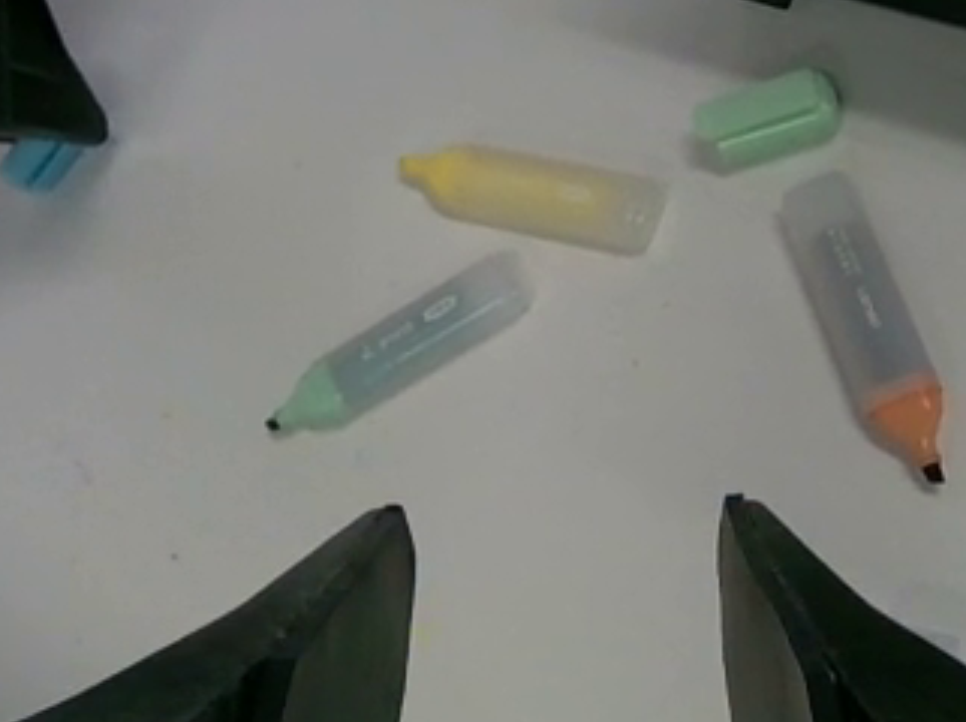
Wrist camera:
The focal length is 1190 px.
**Would the centre of the photo get closer to the orange-tipped marker at 877,347 if the orange-tipped marker at 877,347 were nudged slightly leftward?
A) no
B) yes**
B)

**Someone faces the lens and wants the yellow marker at 489,188. Starting from the green cap at 783,115, which way should they reach, their right or left?
A) right
B) left**
A)

**From the camera's view, would pushing the orange-tipped marker at 877,347 on its left side make it slide toward the yellow marker at 489,188?
A) no
B) yes**
A)

**Would the green cap at 783,115 have a smaller row number than the green marker at 489,296 in an image array where row 0 is the top?
A) yes
B) no**
A)

**Which direction, right or left, do you sweep the green cap at 783,115 to get it farther from the gripper, as the camera sees it?
A) right
B) left**
A)

**In standard image coordinates, where y grows downward, which of the green cap at 783,115 or the orange-tipped marker at 877,347 has the larger y value?
A) the green cap
B) the orange-tipped marker**
B)

